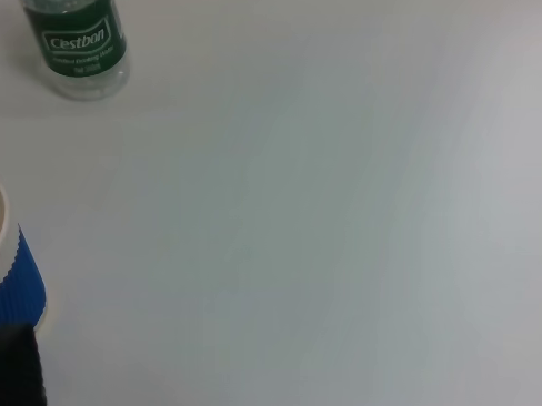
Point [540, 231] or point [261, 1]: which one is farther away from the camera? Point [261, 1] sits farther back.
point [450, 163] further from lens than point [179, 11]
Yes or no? no
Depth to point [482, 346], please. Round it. It's 36 cm away.
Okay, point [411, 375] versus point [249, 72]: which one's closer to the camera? point [411, 375]
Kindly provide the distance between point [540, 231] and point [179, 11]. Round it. 30 cm
